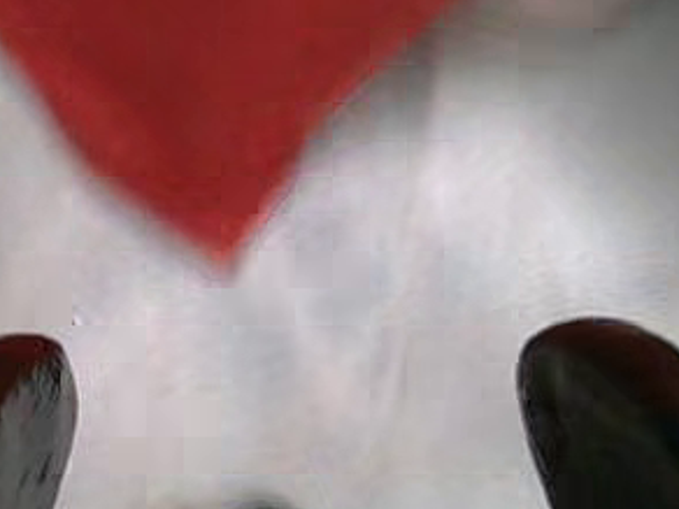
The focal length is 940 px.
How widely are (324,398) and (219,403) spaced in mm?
70

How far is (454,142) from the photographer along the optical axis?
66.3 cm

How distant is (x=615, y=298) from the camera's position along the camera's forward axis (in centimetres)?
65.4

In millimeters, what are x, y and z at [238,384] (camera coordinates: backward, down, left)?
(-628, 88, 69)

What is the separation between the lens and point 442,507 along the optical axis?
62.3 centimetres

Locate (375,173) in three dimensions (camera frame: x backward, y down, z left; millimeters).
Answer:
(-656, -55, -23)

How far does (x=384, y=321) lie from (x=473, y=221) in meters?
0.092

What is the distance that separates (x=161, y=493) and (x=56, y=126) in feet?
0.860

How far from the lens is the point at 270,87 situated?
1.589ft

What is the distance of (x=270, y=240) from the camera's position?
0.645 metres

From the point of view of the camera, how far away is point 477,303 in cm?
64.6

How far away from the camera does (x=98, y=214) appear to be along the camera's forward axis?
64.3 centimetres

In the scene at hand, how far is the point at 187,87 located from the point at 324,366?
0.215m

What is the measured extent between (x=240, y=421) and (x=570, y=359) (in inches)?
21.44

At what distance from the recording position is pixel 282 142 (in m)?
0.524

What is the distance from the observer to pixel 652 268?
2.167ft

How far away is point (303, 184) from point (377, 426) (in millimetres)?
172

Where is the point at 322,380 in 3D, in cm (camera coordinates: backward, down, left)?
(-63.2, 8.5, 1.3)
